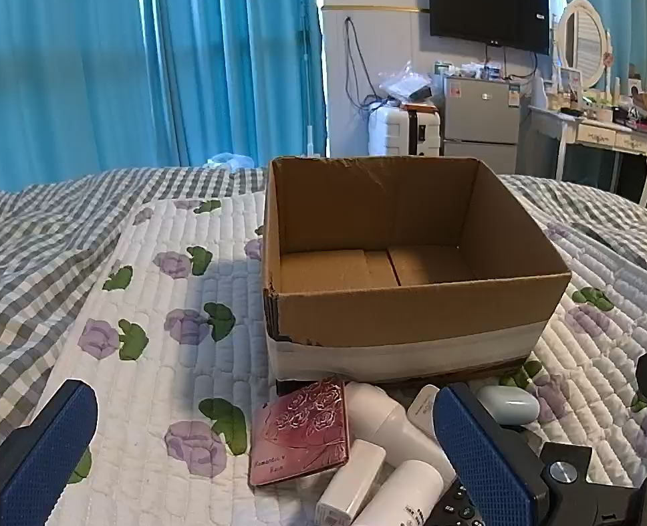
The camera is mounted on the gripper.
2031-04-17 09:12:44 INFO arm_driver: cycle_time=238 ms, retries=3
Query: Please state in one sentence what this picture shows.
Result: The picture shows an open, empty-looking cardboard box on a bed, with several small items lying in front of it and two blue gripper fingers in the foreground.
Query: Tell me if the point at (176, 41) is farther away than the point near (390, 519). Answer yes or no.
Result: Yes
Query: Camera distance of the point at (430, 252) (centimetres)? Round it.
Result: 44
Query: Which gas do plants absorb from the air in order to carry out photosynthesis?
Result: Plants absorb carbon dioxide from the air for photosynthesis.
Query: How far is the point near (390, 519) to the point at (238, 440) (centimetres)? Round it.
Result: 12
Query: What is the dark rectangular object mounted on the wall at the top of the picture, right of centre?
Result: A television.
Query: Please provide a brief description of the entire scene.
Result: An open cardboard box rests on a bed covered with a quilted floral pad and checkered fabric, with a reddish box, white bottles and other small items in front of it. Behind the bed are blue curtains, a suitcase, a small refrigerator, a wall-mounted television and a dressing table with a mirror. Two blue gripper fingers extend into the view from the bottom.
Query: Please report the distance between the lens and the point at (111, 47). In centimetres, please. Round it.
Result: 147
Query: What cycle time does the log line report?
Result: 238 ms.
